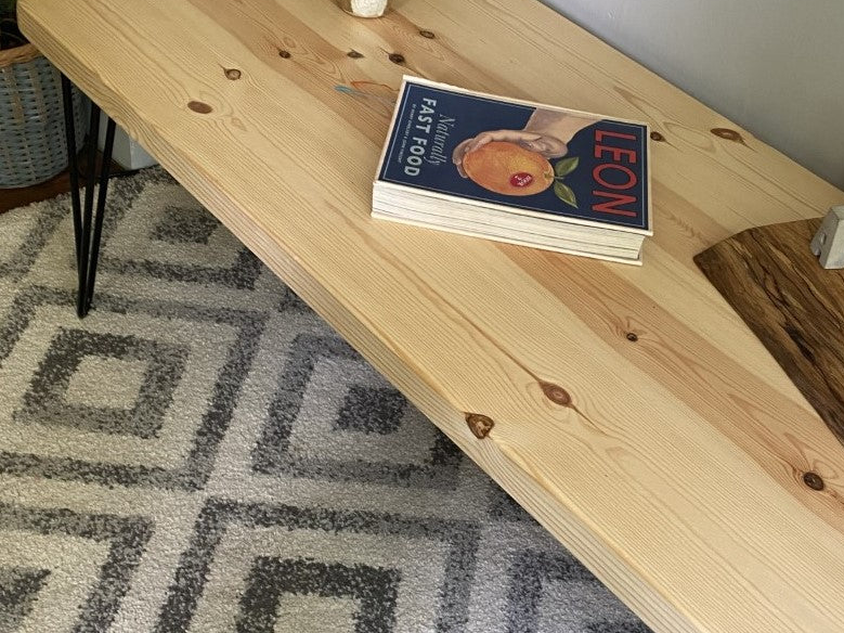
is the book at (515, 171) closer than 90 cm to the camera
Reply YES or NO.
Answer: NO
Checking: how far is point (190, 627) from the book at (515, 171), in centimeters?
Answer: approximately 54.2 cm
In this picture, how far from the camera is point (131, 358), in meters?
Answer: approximately 1.891 m
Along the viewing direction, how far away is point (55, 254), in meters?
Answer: approximately 2.001 m
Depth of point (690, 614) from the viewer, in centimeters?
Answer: approximately 125.1 cm
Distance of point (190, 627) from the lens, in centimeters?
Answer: approximately 165.3 cm
